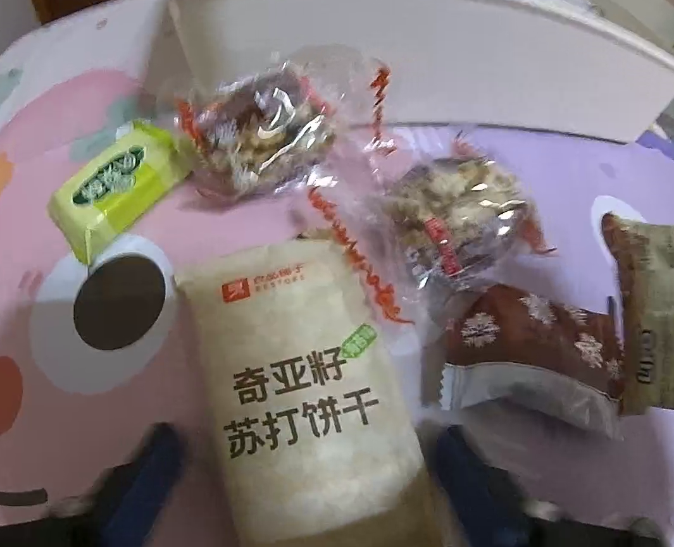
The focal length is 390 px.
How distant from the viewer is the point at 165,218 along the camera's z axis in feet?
0.51

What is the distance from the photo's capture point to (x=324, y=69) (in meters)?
0.15

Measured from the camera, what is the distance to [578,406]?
11.6 cm

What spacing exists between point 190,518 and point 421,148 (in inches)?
7.32

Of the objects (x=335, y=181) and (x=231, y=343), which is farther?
(x=335, y=181)

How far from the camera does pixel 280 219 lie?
6.15 inches

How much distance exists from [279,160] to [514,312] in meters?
0.10

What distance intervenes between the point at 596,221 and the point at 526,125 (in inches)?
2.75

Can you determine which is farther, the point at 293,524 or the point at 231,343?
the point at 231,343

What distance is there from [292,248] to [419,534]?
0.325ft

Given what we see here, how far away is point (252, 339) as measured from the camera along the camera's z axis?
113 mm

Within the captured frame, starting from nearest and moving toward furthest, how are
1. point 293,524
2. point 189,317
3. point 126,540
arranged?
1. point 126,540
2. point 293,524
3. point 189,317

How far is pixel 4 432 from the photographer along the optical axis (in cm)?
10.3

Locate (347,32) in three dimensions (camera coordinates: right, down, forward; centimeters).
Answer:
(0.6, -9.7, 13.5)

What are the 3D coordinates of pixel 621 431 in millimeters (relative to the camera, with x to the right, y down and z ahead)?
(122, 60, 121)

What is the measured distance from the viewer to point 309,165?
0.16 m

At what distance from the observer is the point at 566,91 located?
177 mm

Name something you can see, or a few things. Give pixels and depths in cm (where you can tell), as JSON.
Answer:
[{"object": "brown snowflake packet", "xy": [528, 356], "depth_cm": 11.8}, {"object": "beige soda cracker packet", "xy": [306, 400]}, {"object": "green box", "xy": [119, 185], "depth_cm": 14.6}]
